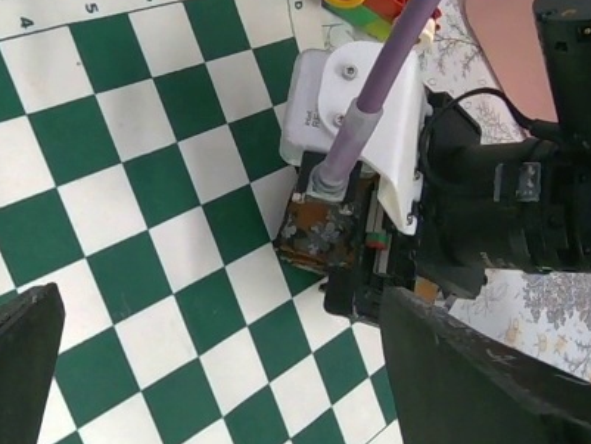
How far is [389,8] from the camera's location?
41.6 cm

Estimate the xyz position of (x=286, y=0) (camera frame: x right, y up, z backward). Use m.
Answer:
(-0.007, 0.139, -0.400)

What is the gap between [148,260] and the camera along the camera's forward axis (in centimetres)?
32.6

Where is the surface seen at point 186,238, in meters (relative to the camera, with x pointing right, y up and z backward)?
(-0.060, -0.009, -0.342)

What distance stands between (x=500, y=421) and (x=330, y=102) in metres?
0.164

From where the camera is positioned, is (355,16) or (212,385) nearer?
(212,385)

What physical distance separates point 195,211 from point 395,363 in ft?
0.738

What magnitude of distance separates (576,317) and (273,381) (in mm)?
355

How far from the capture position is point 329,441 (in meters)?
0.396

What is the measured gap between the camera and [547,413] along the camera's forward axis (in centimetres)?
7.9

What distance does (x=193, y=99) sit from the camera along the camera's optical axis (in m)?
0.353

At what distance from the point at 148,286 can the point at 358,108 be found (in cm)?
16.6

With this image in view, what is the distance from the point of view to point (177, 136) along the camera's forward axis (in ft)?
1.129

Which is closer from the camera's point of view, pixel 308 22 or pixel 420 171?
pixel 420 171

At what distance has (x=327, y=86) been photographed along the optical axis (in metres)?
0.235

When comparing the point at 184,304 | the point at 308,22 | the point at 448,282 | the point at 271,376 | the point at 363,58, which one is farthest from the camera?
the point at 308,22

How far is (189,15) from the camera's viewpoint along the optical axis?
1.169ft

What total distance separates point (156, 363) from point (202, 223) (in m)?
0.080

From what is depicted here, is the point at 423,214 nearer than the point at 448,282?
Yes

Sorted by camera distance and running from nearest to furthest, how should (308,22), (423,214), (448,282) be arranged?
1. (423,214)
2. (448,282)
3. (308,22)

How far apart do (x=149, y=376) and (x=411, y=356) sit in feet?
0.731

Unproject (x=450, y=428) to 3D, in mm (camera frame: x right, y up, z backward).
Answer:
(24, -33, -105)

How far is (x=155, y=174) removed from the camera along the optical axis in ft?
1.092
